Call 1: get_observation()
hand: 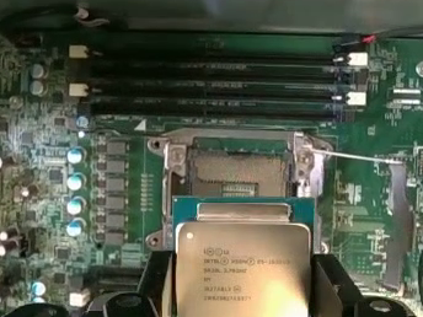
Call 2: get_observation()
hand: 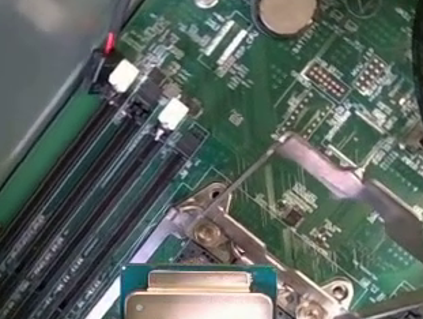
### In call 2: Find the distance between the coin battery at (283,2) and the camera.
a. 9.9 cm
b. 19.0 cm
b. 19.0 cm

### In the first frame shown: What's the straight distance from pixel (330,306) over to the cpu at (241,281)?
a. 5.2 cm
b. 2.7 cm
b. 2.7 cm

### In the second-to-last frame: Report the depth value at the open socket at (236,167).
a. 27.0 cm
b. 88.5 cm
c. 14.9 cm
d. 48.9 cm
a. 27.0 cm

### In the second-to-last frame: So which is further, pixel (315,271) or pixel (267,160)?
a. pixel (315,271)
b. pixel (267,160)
b. pixel (267,160)

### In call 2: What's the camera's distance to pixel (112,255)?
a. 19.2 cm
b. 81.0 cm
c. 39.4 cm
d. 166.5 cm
a. 19.2 cm

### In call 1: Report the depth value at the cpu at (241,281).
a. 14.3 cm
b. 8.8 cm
a. 14.3 cm

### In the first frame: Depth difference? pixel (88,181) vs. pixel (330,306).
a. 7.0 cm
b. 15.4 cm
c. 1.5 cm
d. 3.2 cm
b. 15.4 cm

